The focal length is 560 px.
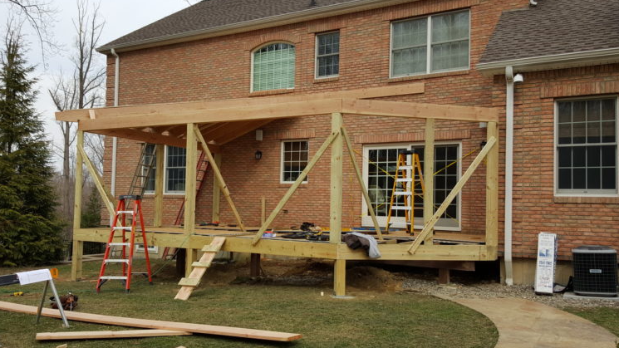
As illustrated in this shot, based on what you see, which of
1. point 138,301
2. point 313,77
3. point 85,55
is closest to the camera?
point 138,301

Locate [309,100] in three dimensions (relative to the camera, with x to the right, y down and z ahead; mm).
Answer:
(-1, -1246, 9532)

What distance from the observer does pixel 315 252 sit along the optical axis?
924 centimetres

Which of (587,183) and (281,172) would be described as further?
(281,172)

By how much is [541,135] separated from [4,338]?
905 centimetres

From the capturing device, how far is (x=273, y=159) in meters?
14.6

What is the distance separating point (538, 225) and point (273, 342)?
20.5ft

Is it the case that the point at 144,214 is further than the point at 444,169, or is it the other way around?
the point at 144,214

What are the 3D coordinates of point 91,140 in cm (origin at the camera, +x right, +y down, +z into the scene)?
(-1518, -232, 3903)

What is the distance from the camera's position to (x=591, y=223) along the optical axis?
984cm

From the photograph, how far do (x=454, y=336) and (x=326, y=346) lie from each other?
156cm

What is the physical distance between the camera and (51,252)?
16091mm

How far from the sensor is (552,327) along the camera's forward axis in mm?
7036

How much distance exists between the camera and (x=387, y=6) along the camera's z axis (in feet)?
42.9

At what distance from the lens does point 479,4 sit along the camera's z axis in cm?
1203

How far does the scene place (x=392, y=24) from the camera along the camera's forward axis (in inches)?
518

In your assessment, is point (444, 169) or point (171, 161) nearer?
point (444, 169)

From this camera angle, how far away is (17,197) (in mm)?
15608

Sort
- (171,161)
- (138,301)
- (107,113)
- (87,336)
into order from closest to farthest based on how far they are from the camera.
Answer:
1. (87,336)
2. (138,301)
3. (107,113)
4. (171,161)

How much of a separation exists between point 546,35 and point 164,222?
1110 centimetres

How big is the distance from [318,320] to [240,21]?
33.5ft

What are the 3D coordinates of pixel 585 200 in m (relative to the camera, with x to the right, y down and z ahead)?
(4.86, 0.47, 9.89)

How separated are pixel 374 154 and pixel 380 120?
79cm
